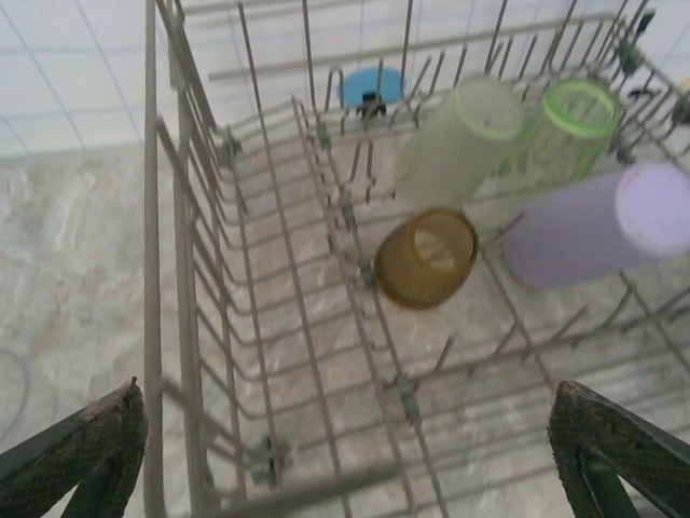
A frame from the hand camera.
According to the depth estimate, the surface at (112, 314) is 398 millimeters from the camera.
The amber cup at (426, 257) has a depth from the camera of 288 millimeters.
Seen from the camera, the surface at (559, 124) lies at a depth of 340 millimeters.
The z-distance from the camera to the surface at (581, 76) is 536 millimeters.
